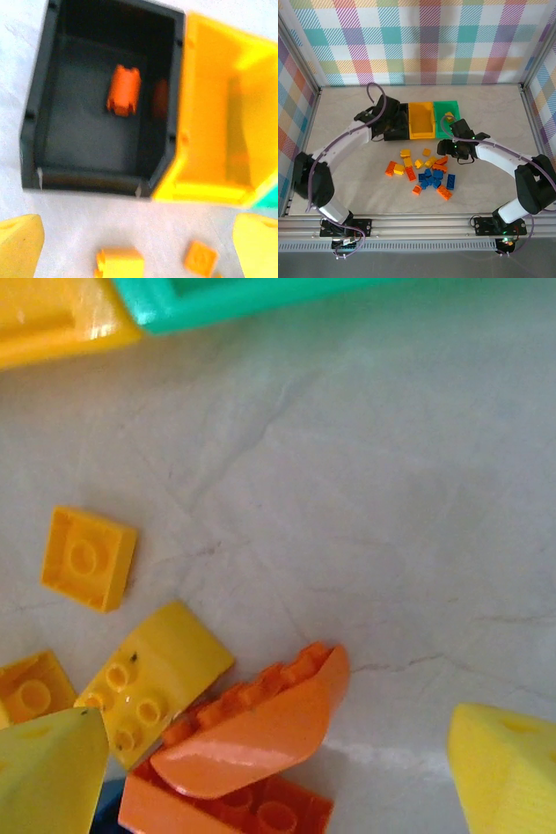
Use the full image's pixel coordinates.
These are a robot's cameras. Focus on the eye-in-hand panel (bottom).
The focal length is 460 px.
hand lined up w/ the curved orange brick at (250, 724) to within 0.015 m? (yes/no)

no

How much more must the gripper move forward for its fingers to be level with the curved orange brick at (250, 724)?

26 mm

